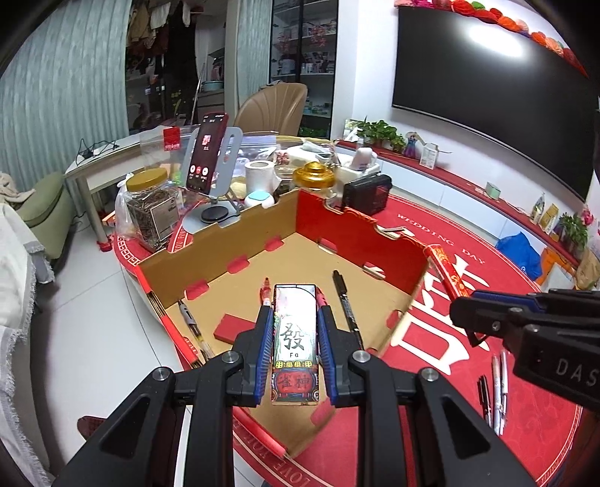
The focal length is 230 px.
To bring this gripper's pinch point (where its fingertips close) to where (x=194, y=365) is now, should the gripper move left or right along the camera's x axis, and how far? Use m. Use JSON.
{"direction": "left", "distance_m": 0.074}

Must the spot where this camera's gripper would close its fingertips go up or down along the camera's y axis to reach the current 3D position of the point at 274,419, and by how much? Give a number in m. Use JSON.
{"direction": "down", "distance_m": 0.127}

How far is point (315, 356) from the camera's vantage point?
0.337ft

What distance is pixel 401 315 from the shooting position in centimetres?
29.4

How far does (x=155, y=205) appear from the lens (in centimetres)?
44.1

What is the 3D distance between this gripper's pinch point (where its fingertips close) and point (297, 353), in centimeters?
3.0

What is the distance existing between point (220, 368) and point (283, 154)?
570mm

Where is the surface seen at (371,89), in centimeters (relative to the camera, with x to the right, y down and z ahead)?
(72.1, -156.1, 165.4)

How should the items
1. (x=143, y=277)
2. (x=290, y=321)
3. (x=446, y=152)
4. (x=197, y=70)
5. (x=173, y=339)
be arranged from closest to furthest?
(x=290, y=321)
(x=173, y=339)
(x=143, y=277)
(x=446, y=152)
(x=197, y=70)

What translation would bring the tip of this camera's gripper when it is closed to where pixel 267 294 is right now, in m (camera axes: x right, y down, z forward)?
(-0.036, 0.016, 0.172)

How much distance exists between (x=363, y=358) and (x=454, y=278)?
3.80 inches

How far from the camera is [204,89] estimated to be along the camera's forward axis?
2.640 meters

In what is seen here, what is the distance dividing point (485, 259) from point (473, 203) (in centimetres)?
126.5

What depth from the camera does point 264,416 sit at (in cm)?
18.9

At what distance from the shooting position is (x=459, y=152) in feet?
4.572

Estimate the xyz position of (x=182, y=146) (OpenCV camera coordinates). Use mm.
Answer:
(-285, -280, 491)

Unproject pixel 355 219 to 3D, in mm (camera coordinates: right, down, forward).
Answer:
(92, -56, 337)

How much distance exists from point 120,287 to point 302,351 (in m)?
1.129

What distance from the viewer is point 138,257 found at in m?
0.487

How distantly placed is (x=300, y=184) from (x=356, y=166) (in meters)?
0.134

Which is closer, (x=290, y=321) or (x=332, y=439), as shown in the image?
(x=290, y=321)

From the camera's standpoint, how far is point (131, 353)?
2.064 ft

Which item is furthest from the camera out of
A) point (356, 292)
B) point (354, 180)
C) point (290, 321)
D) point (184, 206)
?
point (184, 206)

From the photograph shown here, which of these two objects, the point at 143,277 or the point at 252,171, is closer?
the point at 143,277

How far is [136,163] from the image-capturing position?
978 mm

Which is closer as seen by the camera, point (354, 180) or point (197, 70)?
point (354, 180)

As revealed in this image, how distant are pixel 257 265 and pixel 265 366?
284 millimetres
